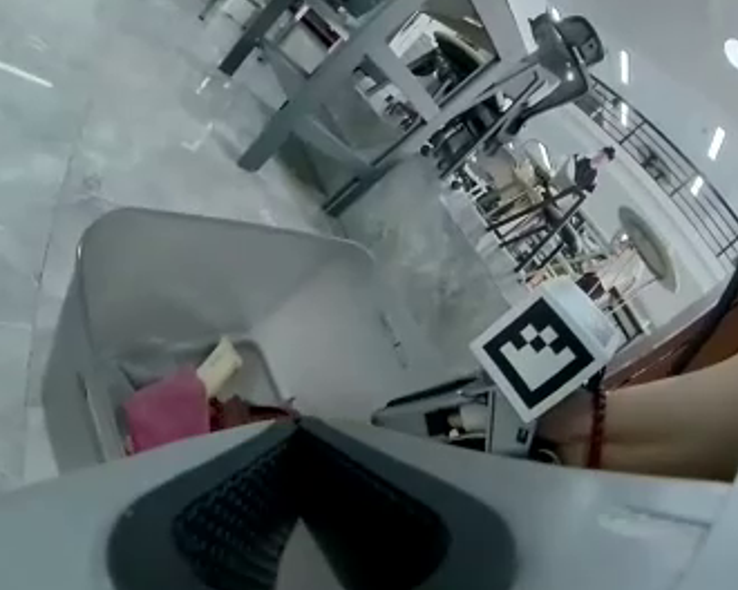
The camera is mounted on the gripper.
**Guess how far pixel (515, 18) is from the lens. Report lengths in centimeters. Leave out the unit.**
67.7

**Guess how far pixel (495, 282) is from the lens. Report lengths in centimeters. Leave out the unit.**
83.4

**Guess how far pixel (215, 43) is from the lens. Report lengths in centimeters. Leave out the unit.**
118.3

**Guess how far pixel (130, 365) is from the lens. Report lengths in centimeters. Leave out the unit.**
31.5

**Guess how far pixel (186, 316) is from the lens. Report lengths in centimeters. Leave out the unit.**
34.6

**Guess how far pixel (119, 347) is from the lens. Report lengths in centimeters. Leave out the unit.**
30.6

